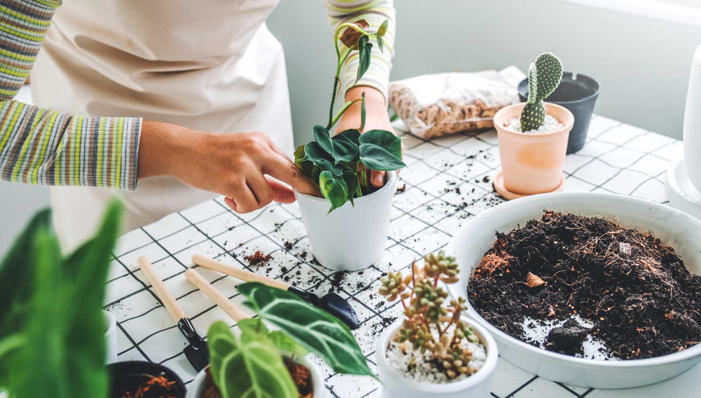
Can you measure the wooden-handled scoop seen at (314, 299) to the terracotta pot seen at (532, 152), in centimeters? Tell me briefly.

32.5 cm or so.

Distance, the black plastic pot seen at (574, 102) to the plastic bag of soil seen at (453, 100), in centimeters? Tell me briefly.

That's roughly 17.3 cm.

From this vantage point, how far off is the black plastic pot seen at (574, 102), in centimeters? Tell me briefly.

About 92.5 cm from the camera.

